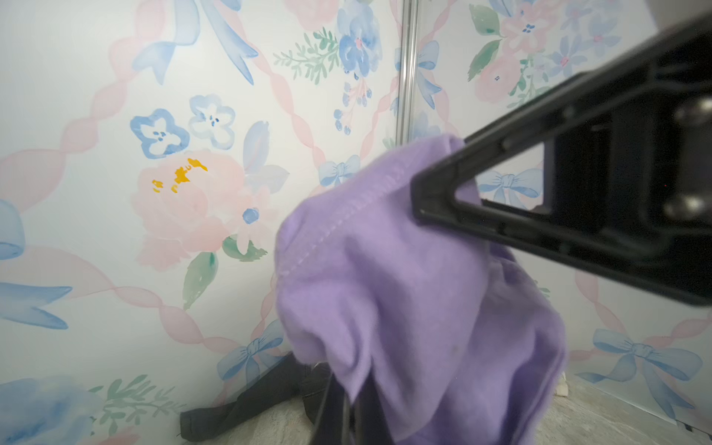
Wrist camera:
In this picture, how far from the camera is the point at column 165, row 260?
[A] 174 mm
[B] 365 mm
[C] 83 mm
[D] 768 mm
B
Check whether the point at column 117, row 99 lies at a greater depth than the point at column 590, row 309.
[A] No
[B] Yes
A
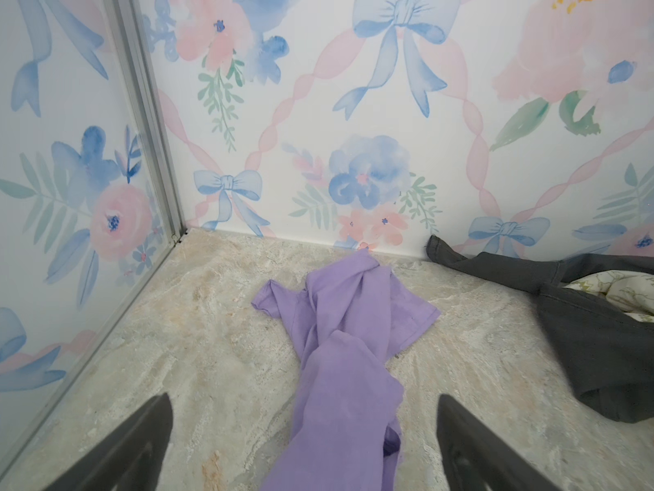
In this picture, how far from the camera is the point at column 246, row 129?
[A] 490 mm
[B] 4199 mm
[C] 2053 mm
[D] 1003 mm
A
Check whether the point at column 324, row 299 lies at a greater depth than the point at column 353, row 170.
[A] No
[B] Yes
A
